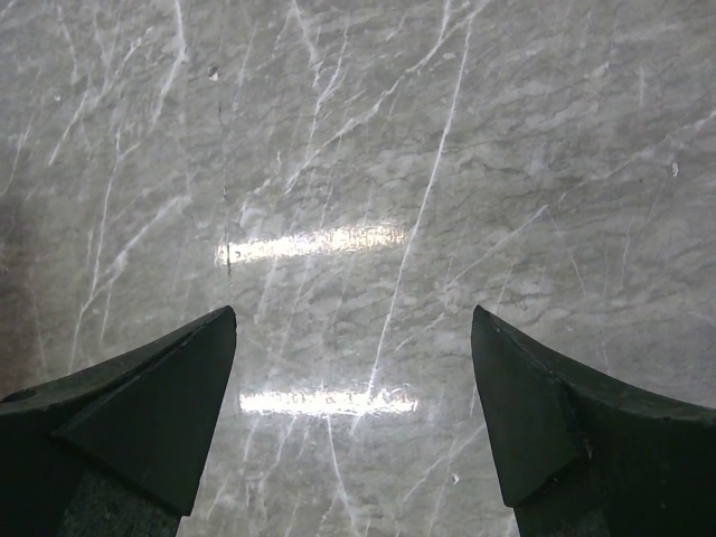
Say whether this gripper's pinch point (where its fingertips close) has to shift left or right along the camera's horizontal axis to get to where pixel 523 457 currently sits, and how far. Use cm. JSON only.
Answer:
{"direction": "right", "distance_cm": 4.1}

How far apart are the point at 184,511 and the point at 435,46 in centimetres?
33.4

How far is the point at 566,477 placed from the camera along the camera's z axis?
80 millimetres

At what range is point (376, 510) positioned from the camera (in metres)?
0.334

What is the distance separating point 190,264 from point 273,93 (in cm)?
16.3

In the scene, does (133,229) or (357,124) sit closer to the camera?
(357,124)

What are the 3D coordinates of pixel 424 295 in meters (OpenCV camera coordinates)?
(0.043, 0.022, 0.329)

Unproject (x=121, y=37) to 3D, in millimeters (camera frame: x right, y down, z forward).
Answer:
(-232, -216, 410)

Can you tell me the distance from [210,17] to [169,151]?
0.124 m

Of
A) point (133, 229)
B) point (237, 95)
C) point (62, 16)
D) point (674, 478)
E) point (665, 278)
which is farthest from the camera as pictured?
point (62, 16)

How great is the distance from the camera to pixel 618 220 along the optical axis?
29.6 cm

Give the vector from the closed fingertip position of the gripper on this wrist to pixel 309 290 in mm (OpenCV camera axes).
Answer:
(-41, 0, 204)

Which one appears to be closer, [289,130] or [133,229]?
[289,130]

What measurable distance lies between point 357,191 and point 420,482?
0.225 m

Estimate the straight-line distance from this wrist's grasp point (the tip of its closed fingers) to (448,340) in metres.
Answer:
0.190

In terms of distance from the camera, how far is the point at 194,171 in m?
0.385

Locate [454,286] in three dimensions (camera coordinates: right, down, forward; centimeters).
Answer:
(6.5, 1.5, 32.4)

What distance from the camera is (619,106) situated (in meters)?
0.298

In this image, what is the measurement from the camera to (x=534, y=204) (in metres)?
0.311

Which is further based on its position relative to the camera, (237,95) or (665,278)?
(237,95)

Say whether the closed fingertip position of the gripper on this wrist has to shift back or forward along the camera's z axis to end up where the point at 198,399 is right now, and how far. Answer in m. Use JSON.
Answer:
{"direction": "back", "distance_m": 0.030}

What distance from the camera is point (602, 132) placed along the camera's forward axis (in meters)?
0.301

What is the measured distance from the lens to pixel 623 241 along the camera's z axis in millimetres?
295

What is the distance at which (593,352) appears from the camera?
0.298 metres

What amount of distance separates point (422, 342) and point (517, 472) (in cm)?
22.4

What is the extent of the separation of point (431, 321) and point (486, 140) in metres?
0.139

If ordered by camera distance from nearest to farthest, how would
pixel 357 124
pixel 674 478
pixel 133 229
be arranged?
1. pixel 674 478
2. pixel 357 124
3. pixel 133 229
